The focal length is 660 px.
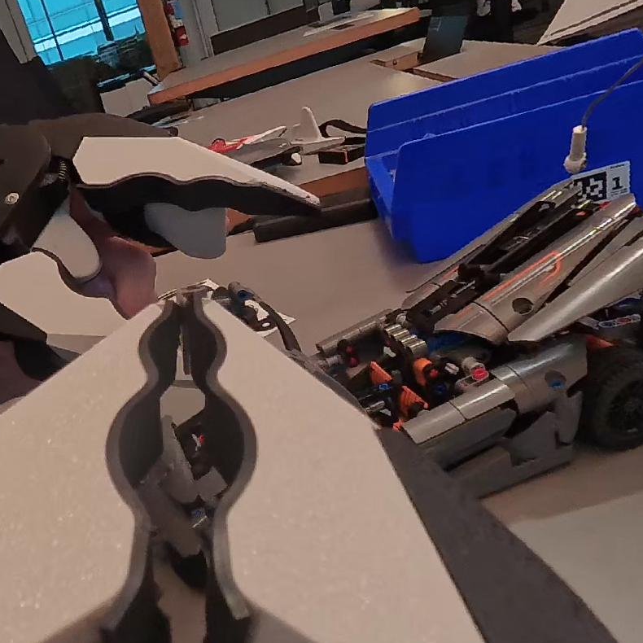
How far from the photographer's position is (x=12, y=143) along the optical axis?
0.258 m

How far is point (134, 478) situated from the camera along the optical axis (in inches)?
3.82

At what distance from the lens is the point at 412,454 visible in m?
0.094

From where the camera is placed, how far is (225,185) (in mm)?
238

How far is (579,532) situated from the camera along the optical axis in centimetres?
29.4

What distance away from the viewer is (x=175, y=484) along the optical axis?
12.06 inches

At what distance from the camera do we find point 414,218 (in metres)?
0.557

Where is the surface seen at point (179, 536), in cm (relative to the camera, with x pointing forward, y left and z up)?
(28.6, 6.7, -9.8)

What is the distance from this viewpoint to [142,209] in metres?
0.264

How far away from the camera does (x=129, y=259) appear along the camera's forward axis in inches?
10.74
